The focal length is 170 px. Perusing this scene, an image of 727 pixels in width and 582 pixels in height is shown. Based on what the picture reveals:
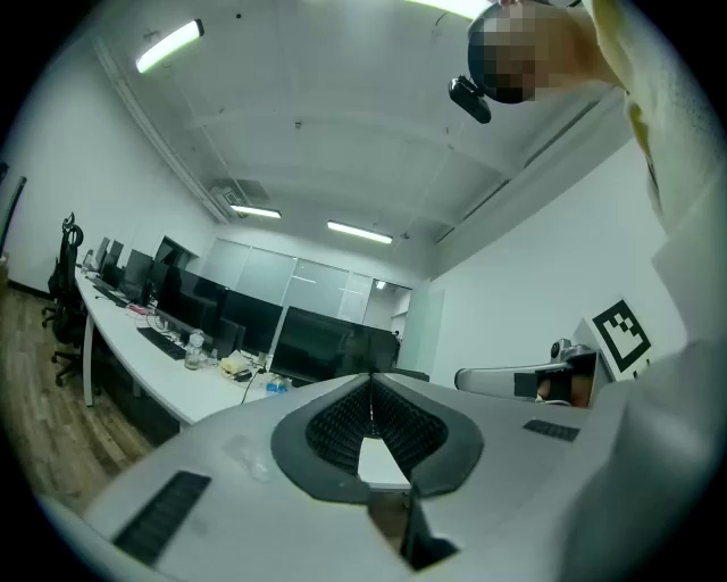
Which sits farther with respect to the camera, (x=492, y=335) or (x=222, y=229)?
(x=222, y=229)

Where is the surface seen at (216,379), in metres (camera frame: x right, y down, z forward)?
(-0.717, 0.430, 0.607)

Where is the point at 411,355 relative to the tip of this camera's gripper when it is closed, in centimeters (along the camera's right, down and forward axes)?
(76.3, 107.3, 265.2)

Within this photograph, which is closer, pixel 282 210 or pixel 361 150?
pixel 361 150

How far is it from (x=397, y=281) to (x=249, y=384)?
3229 millimetres

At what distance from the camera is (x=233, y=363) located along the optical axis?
0.768 metres

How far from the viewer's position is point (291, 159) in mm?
2394

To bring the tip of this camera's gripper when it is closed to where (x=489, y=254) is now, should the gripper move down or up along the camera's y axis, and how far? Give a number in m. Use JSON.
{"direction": "up", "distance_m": 0.488}

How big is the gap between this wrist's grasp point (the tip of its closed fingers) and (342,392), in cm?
3.3

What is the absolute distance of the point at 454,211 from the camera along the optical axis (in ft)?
9.561

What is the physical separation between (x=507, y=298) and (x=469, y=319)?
583 millimetres

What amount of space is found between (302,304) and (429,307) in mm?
2385

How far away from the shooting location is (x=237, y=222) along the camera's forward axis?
3.432 metres

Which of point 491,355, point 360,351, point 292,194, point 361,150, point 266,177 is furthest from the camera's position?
point 292,194

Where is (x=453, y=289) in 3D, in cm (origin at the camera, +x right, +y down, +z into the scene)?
(135.2, 0.1, 248.7)

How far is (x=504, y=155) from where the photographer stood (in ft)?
4.624

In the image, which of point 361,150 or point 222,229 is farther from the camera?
point 222,229

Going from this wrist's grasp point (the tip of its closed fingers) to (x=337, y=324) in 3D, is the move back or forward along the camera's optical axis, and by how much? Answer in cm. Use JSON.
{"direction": "forward", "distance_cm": 78.5}

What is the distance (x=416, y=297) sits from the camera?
3.263m

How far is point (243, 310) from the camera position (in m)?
1.136

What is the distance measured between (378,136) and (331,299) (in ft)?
9.331

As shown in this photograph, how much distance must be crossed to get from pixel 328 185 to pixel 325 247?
4.143 ft

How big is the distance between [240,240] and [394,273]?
3.613 metres

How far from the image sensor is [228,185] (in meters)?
2.910

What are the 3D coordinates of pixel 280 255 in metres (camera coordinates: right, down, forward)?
(-1.852, -0.731, 3.408)

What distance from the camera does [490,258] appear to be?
179.0 cm

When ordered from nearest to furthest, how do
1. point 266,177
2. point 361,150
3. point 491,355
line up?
point 491,355, point 361,150, point 266,177
